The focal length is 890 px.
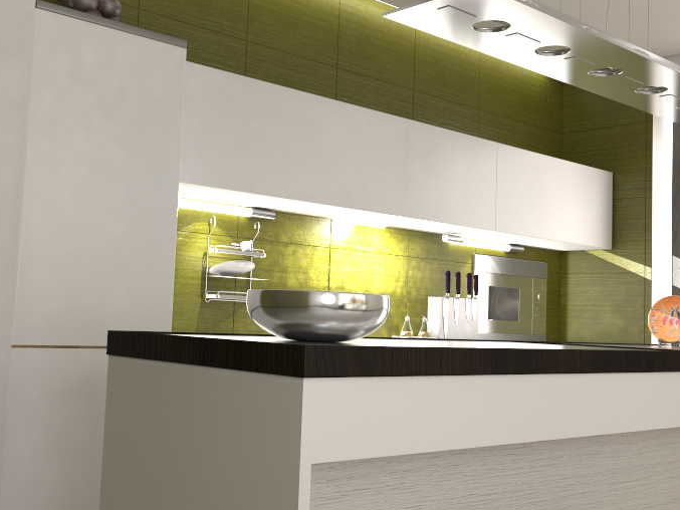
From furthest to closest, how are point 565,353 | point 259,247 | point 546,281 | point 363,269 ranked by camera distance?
point 546,281, point 363,269, point 259,247, point 565,353

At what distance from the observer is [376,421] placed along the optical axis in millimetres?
1590

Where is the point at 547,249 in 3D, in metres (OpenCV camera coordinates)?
(1.19, -0.03, 5.18)

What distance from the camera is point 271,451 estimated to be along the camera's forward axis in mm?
1520

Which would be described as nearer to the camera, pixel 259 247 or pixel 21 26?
pixel 21 26

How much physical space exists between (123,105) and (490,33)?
1.15 meters

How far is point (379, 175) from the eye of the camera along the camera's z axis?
12.3 feet

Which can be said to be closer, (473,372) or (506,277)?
(473,372)

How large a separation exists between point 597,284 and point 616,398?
3050mm

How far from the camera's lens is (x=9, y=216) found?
2.51 meters

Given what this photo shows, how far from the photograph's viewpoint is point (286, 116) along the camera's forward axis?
11.2ft

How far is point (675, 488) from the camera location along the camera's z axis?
9.06 ft

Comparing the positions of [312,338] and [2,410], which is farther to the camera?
[2,410]

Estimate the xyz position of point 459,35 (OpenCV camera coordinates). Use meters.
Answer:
(0.33, -0.62, 2.50)

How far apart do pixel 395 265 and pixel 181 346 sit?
2.63m

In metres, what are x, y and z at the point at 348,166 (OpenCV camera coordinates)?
(0.03, -0.36, 3.63)

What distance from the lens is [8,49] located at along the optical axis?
2513 millimetres

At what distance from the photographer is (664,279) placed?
496cm

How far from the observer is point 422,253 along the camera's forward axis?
4434 mm

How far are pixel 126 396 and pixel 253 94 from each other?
1687mm

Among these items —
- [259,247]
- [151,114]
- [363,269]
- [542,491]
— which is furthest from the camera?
[363,269]

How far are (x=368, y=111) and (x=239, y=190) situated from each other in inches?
30.3

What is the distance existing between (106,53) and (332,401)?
1659mm
